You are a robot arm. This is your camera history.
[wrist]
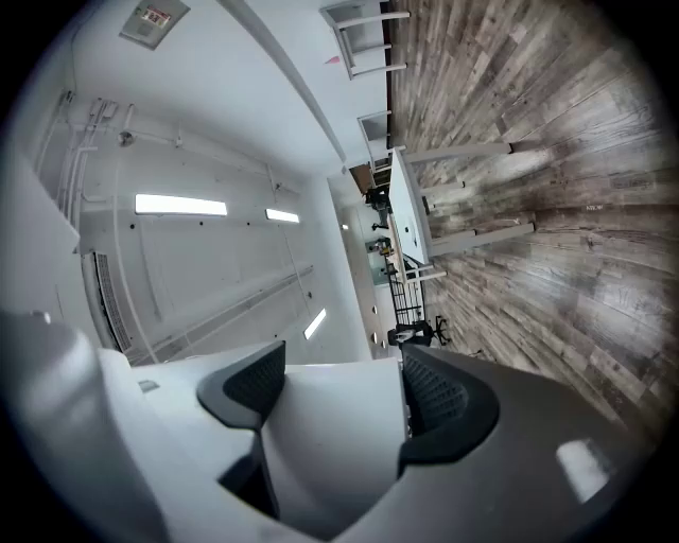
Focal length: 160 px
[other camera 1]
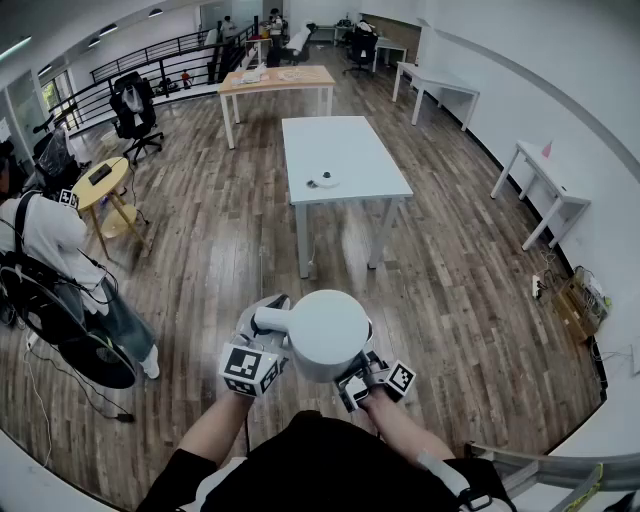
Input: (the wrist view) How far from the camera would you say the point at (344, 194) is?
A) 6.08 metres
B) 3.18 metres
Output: A
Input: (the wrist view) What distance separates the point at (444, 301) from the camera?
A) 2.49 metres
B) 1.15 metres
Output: A
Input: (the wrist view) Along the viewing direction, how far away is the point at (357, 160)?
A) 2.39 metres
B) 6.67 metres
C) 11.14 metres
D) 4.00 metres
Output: D
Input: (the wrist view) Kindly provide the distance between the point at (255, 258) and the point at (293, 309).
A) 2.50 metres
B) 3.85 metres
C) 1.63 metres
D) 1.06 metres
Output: C
